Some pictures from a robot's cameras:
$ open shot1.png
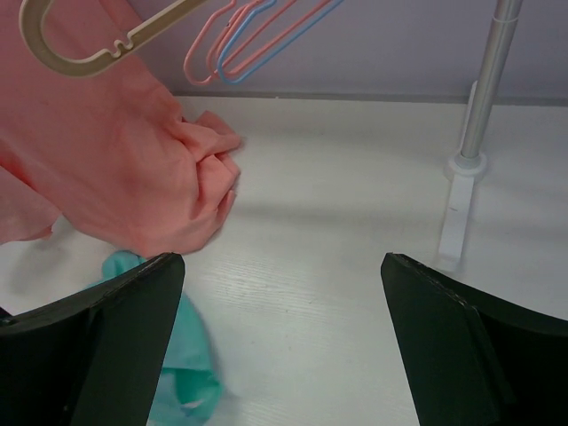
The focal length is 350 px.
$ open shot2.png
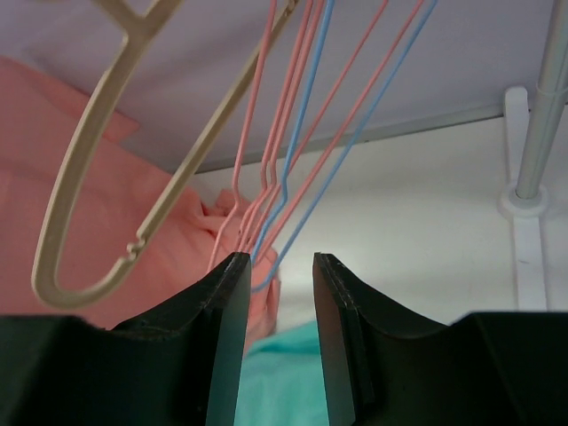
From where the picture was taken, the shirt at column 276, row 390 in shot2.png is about 47.4 centimetres away.
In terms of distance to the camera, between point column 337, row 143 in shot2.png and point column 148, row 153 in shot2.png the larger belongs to point column 148, row 153 in shot2.png.
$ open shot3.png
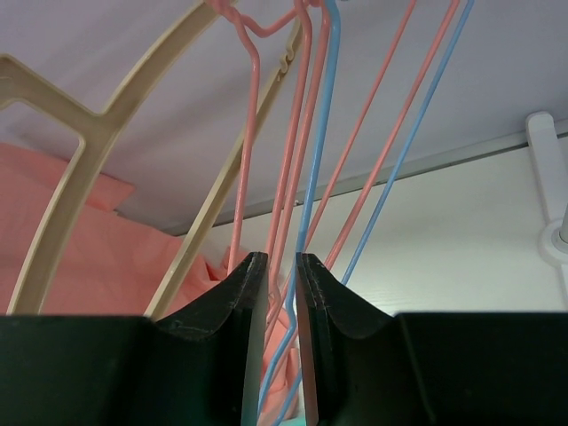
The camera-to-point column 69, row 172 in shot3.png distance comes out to 19.0 centimetres.
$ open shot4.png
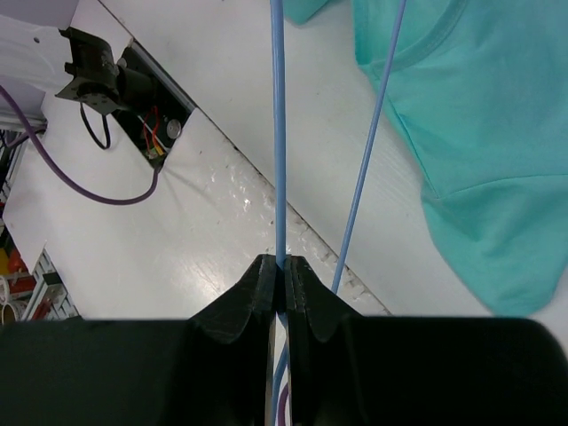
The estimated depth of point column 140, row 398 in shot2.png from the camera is 4.8 centimetres.
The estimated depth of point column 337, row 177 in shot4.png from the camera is 40.0 centimetres.
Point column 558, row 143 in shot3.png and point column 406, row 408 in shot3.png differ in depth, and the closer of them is point column 406, row 408 in shot3.png.
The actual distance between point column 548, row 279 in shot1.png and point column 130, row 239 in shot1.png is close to 62.1 centimetres.
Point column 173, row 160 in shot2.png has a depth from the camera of 79.7 centimetres.
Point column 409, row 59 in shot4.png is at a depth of 33.0 centimetres.
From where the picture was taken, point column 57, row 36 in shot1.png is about 53.2 centimetres away.
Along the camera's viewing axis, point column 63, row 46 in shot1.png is 54.2 centimetres out.
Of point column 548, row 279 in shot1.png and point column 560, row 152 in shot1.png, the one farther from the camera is point column 560, row 152 in shot1.png.
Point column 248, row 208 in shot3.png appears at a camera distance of 70.4 centimetres.
